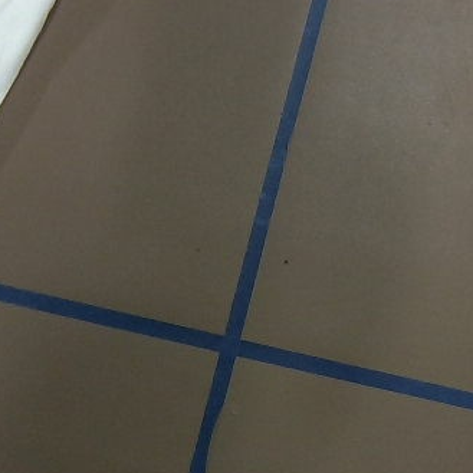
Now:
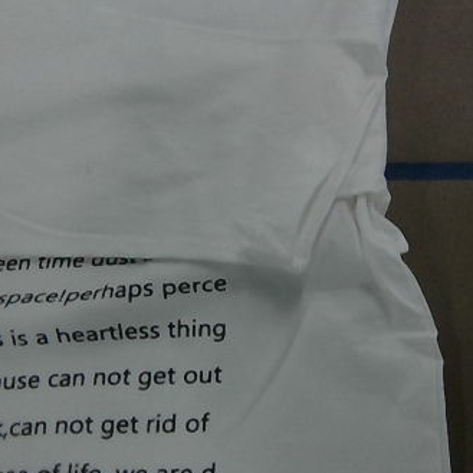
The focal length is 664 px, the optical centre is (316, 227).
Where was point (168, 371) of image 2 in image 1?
out of view
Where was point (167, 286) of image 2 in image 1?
out of view
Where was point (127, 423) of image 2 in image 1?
out of view
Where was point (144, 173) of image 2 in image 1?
out of view
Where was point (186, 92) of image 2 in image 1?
out of view
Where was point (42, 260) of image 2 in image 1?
out of view
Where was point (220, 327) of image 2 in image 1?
out of view
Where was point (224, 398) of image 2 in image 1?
out of view
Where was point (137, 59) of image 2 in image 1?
out of view
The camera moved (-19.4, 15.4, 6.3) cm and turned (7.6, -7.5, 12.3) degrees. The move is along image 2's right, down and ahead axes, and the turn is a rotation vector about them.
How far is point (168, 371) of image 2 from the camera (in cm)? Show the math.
In image 1: out of view, so can't triangulate
Depth by eye ≈ 32.0 cm
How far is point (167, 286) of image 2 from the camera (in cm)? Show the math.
In image 1: out of view, so can't triangulate
Depth by eye ≈ 32.9 cm
